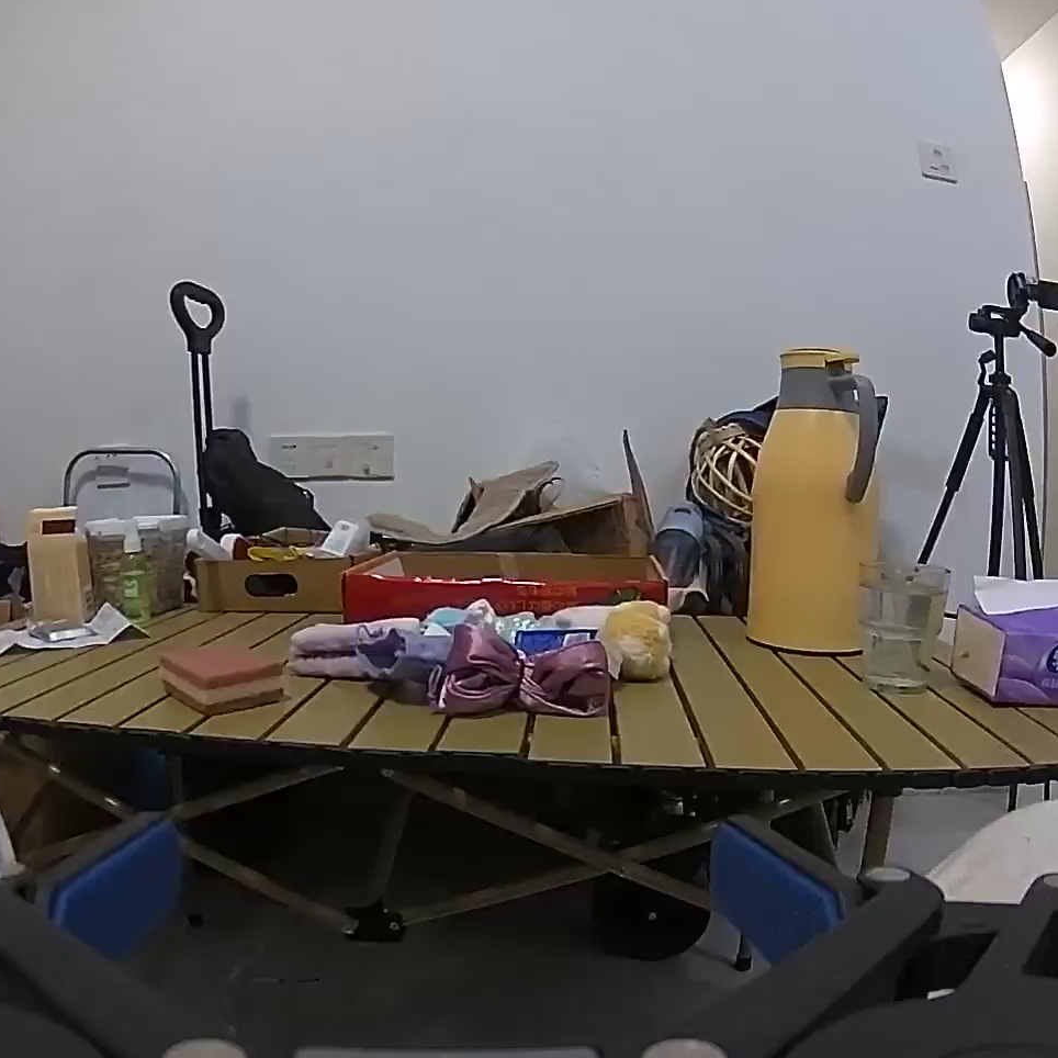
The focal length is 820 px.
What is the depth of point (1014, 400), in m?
1.10
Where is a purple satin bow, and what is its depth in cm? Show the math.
Position in the image: (486, 672)
Edges: (441, 668), (610, 672)
Span in the image = sqrt((610 - 441)^2 + (672 - 668)^2) = 169 px
Real span ≈ 12.3 cm
Depth = focal length * real span / span in the image = 820 * 12.3 / 169 = 59.7 cm
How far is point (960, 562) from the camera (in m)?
1.42
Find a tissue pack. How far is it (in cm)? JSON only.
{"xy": [1023, 657], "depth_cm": 55.4}
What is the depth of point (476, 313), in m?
1.50
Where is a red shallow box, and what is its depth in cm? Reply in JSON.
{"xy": [406, 583], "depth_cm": 81.4}
